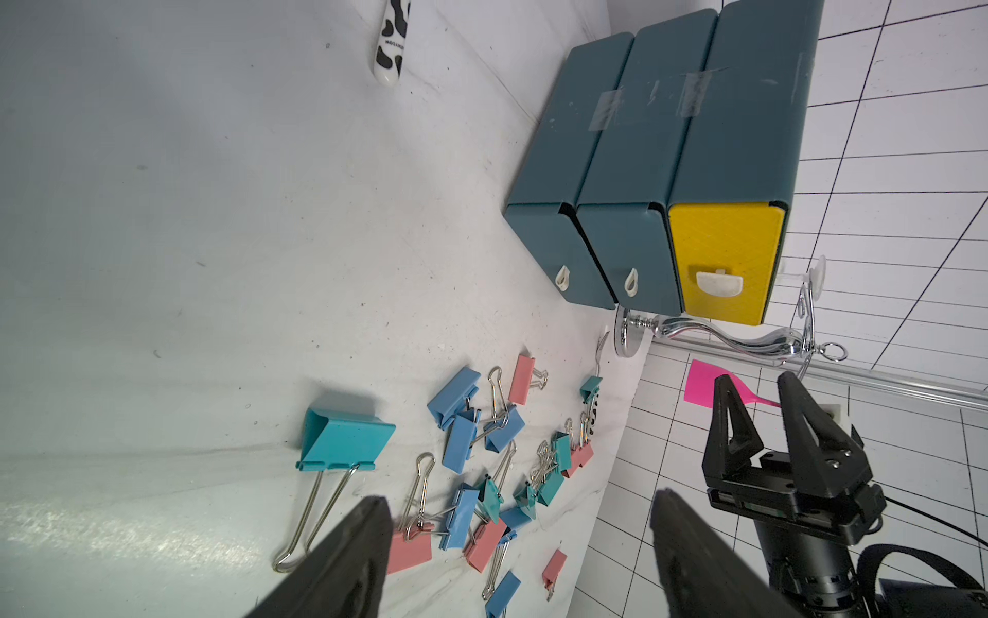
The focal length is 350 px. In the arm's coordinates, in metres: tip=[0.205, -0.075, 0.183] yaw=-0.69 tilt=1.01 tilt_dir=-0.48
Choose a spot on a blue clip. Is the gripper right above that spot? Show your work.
Blue clip: at (458, 391)
Where the gripper would land: (244, 360)
Error right in the image ≈ 0.140 m
Error up in the image ≈ -0.077 m
Image right, in the arm's axes = (cos(yaw), sin(yaw)) = (cos(-0.69), sin(-0.69)) = (0.771, -0.637)
Image up, in the arm's axes = (-sin(yaw), cos(yaw)) = (0.637, 0.771)
Move = error right * image right + error up * image up = 0.140 * (0.771, -0.637) + (-0.077) * (0.637, 0.771) = (0.059, -0.149) m
New position = tip + move = (0.205, -0.075) + (0.059, -0.149) = (0.264, -0.224) m
Distance to move = sqrt(0.059^2 + (-0.149)^2) = 0.160 m
Lined up (within 0.02 m)? 0.160 >= 0.02, so no
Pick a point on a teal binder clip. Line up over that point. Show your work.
Teal binder clip: at (345, 441)
Where the gripper would land: (244, 360)
Error right in the image ≈ 0.035 m
Error up in the image ≈ -0.059 m
Image right, in the arm's axes = (cos(yaw), sin(yaw)) = (cos(-0.69), sin(-0.69)) = (0.771, -0.637)
Image up, in the arm's axes = (-sin(yaw), cos(yaw)) = (0.637, 0.771)
Move = error right * image right + error up * image up = 0.035 * (0.771, -0.637) + (-0.059) * (0.637, 0.771) = (-0.011, -0.068) m
New position = tip + move = (0.205, -0.075) + (-0.011, -0.068) = (0.194, -0.143) m
Distance to move = sqrt((-0.011)^2 + (-0.068)^2) = 0.069 m
Already lined up (within 0.02 m)? 0.069 >= 0.02, so no
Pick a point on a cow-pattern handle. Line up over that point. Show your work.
Cow-pattern handle: at (389, 54)
Where the gripper would land: (244, 360)
Error right in the image ≈ 0.100 m
Error up in the image ≈ 0.154 m
Image right, in the arm's axes = (cos(yaw), sin(yaw)) = (cos(-0.69), sin(-0.69)) = (0.771, -0.637)
Image up, in the arm's axes = (-sin(yaw), cos(yaw)) = (0.637, 0.771)
Move = error right * image right + error up * image up = 0.100 * (0.771, -0.637) + 0.154 * (0.637, 0.771) = (0.175, 0.055) m
New position = tip + move = (0.205, -0.075) + (0.175, 0.055) = (0.380, -0.020) m
Distance to move = sqrt(0.175^2 + 0.055^2) = 0.183 m
Already lined up (within 0.02 m)? 0.183 >= 0.02, so no
